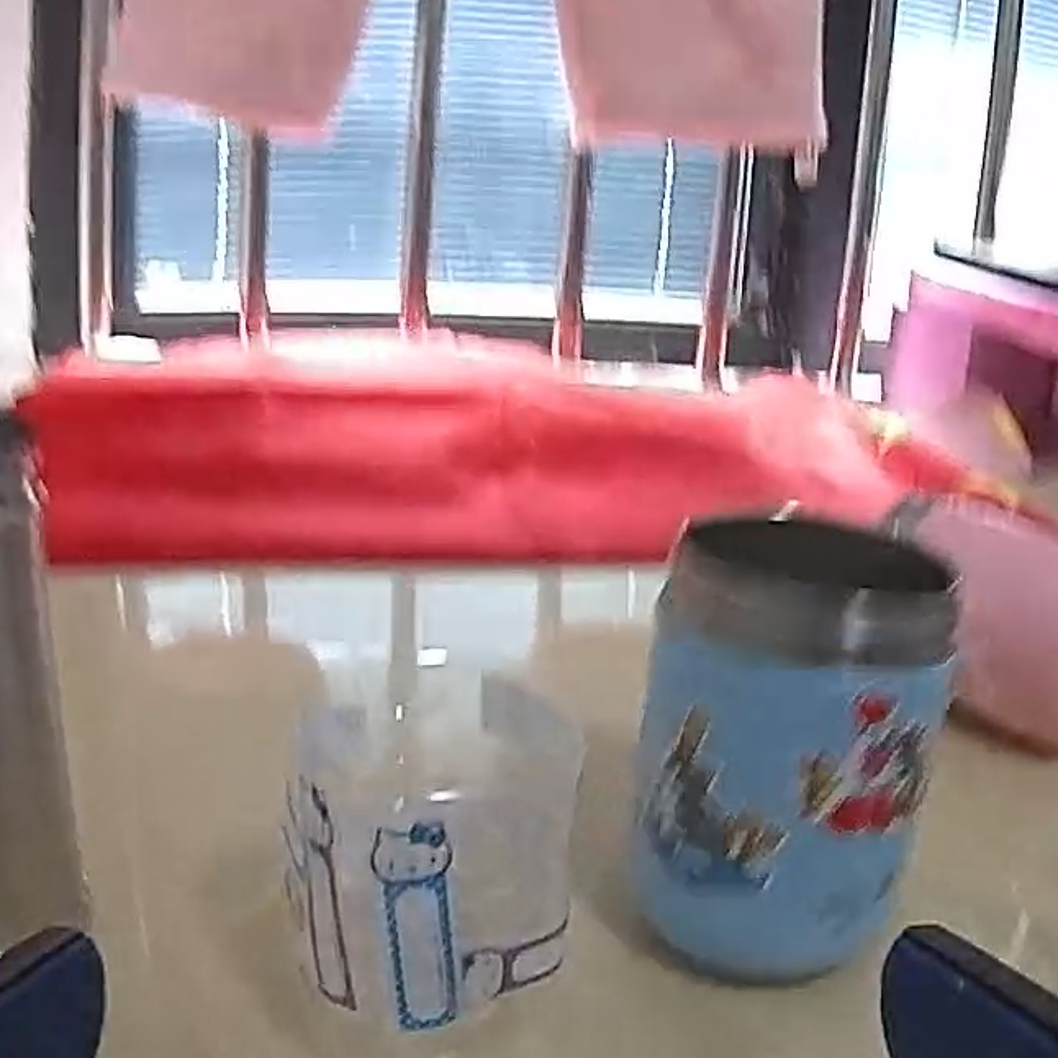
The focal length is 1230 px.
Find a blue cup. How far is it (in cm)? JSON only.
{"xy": [806, 641], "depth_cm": 29.1}
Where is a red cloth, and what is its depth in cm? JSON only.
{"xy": [341, 447], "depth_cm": 71.8}
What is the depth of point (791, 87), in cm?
85.4
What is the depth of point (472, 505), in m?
0.69
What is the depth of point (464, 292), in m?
1.04
